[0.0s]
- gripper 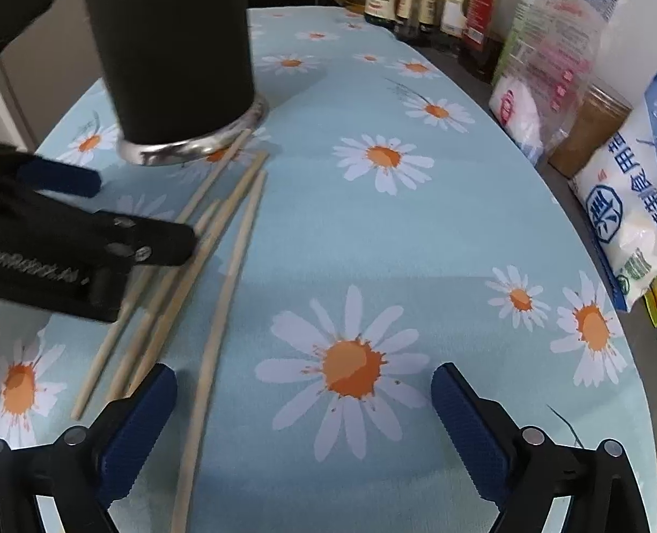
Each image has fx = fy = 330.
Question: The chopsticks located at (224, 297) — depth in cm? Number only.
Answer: 13.5

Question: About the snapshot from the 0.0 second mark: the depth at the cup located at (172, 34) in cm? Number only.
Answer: 13.0

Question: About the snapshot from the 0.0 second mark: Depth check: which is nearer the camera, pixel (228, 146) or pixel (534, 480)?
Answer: pixel (534, 480)

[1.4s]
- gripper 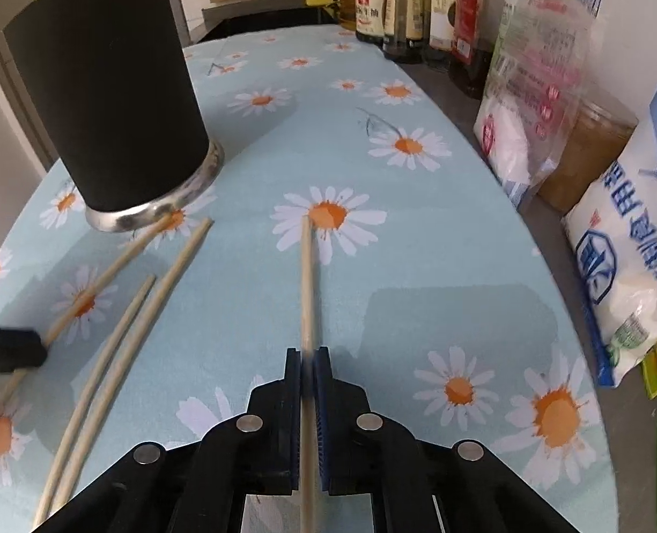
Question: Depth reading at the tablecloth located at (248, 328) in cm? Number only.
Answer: 14.6

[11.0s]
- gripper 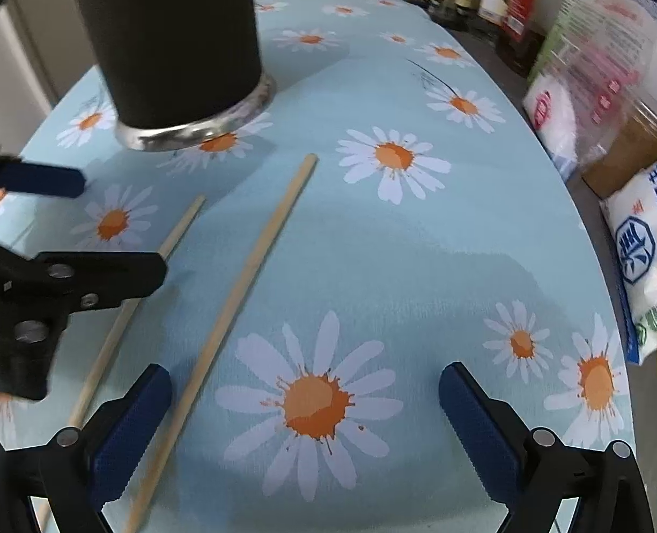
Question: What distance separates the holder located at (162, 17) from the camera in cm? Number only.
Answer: 11.1

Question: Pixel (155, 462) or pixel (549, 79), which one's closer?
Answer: pixel (155, 462)

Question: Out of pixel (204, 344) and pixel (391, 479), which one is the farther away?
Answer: pixel (204, 344)

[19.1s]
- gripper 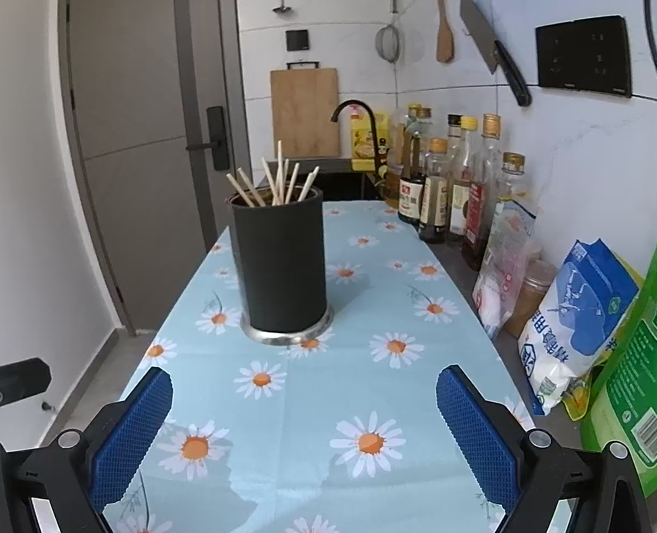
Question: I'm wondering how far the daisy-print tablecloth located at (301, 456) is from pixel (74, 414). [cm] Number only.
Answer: 160.2

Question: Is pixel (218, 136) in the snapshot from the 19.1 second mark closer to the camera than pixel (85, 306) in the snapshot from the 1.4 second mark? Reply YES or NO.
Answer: NO

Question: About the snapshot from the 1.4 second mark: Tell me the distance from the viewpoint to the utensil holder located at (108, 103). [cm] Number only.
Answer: 13.4

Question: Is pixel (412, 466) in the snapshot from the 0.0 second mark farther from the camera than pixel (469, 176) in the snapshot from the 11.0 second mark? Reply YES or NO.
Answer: NO

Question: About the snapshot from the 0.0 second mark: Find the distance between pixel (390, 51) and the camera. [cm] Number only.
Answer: 34.3

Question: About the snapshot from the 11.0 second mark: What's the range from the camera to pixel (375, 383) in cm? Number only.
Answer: 11.4

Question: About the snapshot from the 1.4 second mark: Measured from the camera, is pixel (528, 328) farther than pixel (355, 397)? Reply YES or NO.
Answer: YES

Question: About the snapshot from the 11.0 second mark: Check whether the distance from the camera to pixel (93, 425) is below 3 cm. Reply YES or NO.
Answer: NO

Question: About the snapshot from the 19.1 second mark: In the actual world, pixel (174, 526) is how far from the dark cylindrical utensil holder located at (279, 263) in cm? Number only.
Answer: 27.1

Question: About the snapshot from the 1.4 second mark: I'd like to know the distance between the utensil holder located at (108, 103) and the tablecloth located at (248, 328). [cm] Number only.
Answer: 14.4

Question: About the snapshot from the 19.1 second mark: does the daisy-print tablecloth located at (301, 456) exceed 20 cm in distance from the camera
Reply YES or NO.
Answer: YES

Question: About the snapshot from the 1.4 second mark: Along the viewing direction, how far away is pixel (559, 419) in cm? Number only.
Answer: 11.0

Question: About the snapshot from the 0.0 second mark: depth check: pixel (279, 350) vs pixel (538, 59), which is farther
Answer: pixel (538, 59)

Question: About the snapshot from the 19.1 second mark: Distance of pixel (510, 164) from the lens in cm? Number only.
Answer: 39.0

